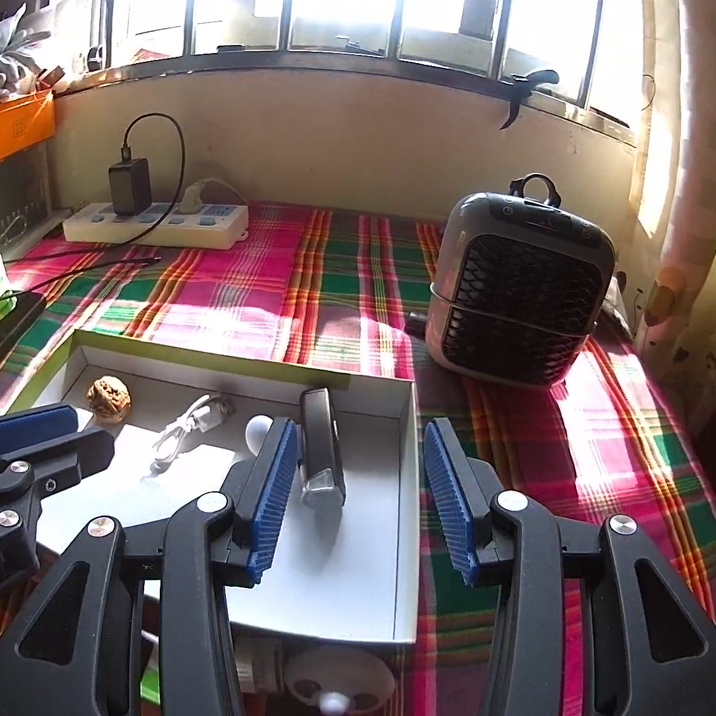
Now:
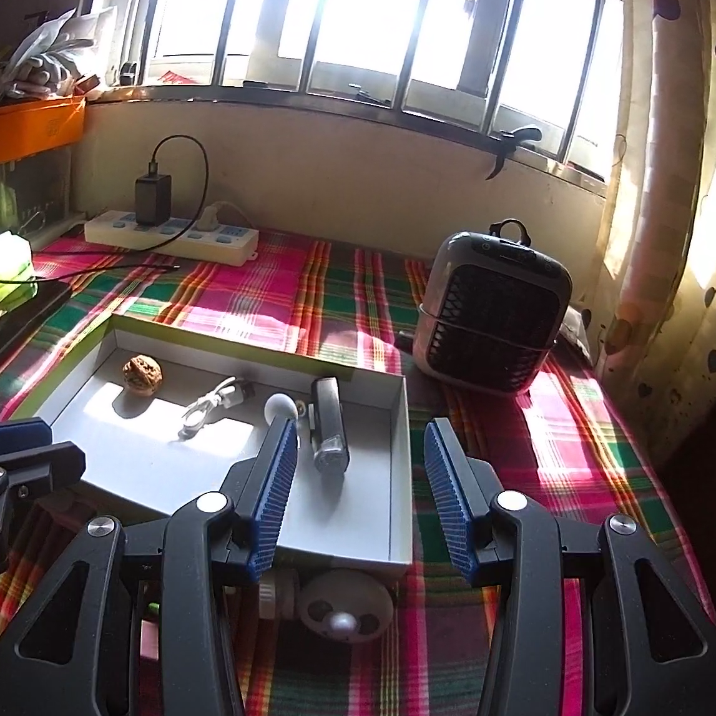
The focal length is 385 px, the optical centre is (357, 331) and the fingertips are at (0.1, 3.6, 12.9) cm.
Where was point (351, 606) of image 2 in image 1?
[343, 685]
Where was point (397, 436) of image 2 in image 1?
[406, 453]
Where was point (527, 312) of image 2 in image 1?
[561, 289]
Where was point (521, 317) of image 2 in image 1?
[554, 295]
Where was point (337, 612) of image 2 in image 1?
[327, 691]
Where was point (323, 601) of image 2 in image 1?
[310, 680]
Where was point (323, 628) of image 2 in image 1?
[313, 703]
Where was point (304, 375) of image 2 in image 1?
[291, 385]
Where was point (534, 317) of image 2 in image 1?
[570, 295]
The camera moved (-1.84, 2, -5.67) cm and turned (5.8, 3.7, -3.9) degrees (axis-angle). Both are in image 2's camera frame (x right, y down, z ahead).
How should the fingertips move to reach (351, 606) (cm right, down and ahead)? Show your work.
In image 1: (343, 685)
Lens distortion: too large to triangulate
Depth by eye ≈ 14.2 cm
Right of the camera ≈ -0.3 cm
Down from the camera ≈ 12.5 cm
From the fingertips = (right, down, depth) − fingertips = (-0.3, 12.5, 14.2) − (0.1, 3.6, 12.9) = (-0.4, 8.9, 1.3) cm
Would the fingertips close on that exact spot? no
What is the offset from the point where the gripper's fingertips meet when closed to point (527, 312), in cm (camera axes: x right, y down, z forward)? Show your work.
In image 1: (561, 289)
Lens distortion: significant, but it mostly cancels in the depth
Without the rotation = (561, 289) rotated by (-5.8, -3.7, 3.9) degrees = (530, 341)
Shift in y = 341 − 312 = 29 px
Pixels from centre = 341 − 331 = 10 px
Depth = (focal length × move down − pixels from centre × move ahead) ÷ shift = (385 × 2 − 10 × (-5.67)) ÷ 29 = (770 − (-56.7)) ÷ 29 = 826.7 ÷ 29 = 28.5 cm
Right of the camera ≈ 13.5 cm
Down from the camera ≈ -1.5 cm
From the fingertips = (right, down, depth) − fingertips = (13.5, -1.5, 28.5) − (0.1, 3.6, 12.9) = (13.4, -5.1, 15.6) cm
Would the fingertips close on that exact spot? no
